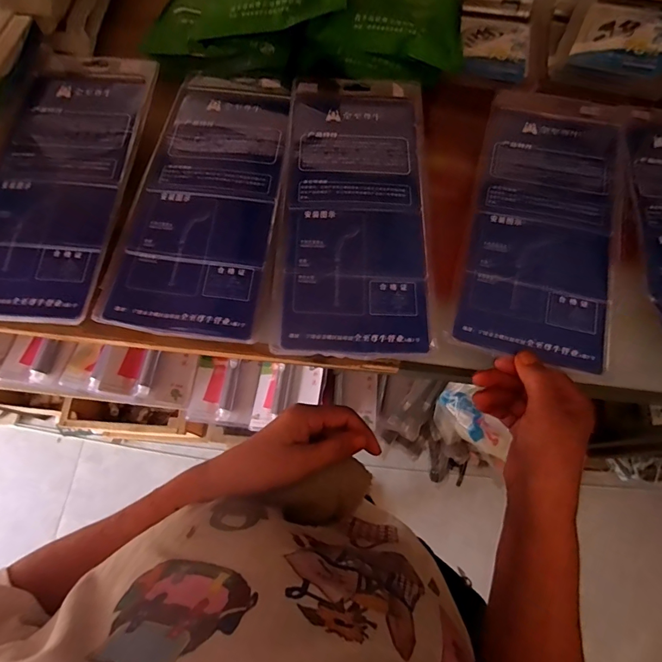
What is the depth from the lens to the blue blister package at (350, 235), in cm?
38.6
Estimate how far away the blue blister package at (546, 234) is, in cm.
40.1
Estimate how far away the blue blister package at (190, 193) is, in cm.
39.2
